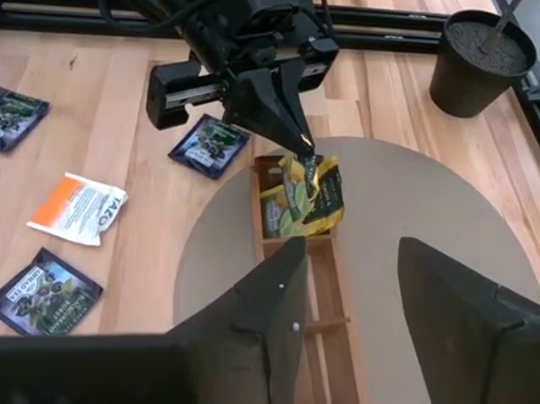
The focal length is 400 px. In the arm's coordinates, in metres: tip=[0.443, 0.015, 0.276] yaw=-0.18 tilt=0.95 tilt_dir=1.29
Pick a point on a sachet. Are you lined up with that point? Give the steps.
Sachet: at (306, 196)
Going straight down, the gripper lands at: (287, 385)
Offset right in the picture ≈ 0.006 m
Offset up in the picture ≈ 0.144 m
Picture right, in the arm's axes = (cos(yaw), sin(yaw)) = (cos(-0.18), sin(-0.18)) = (0.984, -0.179)
Picture up, in the arm's axes = (-sin(yaw), cos(yaw)) = (0.179, 0.984)
Move = offset right × picture right + offset up × picture up = 0.006 × (0.984, -0.179) + 0.144 × (0.179, 0.984) = (0.032, 0.141) m
Target = tip + move = (0.443, 0.015) + (0.032, 0.141) = (0.475, 0.156) m
Distance to move = √(0.032² + 0.141²) = 0.145 m
Lined up (within 0.02 m)? 0.145 ≥ 0.02, so no
